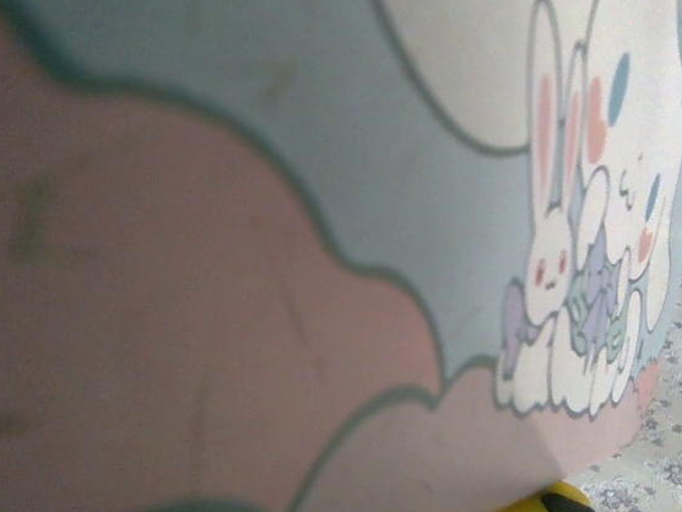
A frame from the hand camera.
estimated depth of the spot at pixel column 667, row 473	603 mm
the spot at pixel column 656, row 419 observed depth	632 mm
viewer distance to the spot at pixel column 628, row 462	620 mm
